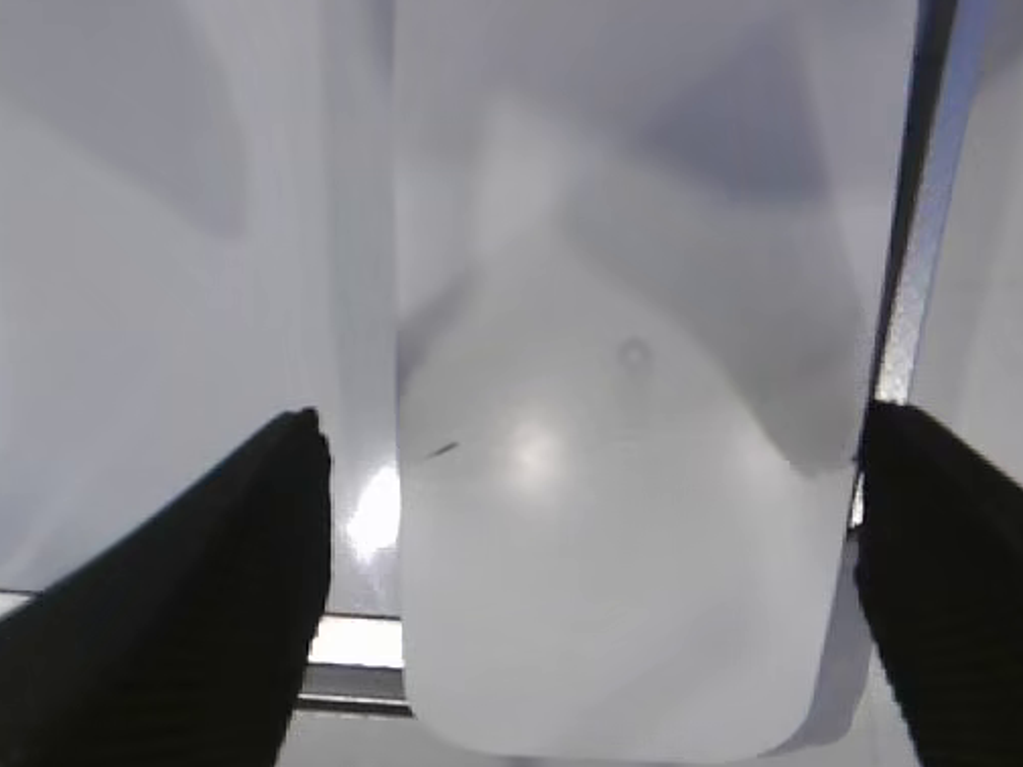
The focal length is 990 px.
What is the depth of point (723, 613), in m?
0.141
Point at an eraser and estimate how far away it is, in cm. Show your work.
Pixel: (646, 301)
Edge pixels: (398, 297), (876, 321)
Apparent size = √((876 - 398)² + (321 - 297)²) = 479 px
True size ≈ 6.0 cm
Distance from the camera = focal length · true size / apparent size = 990 · 6.0 / 479 = 12.4 cm
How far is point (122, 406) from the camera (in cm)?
16.9
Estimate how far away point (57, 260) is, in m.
0.160
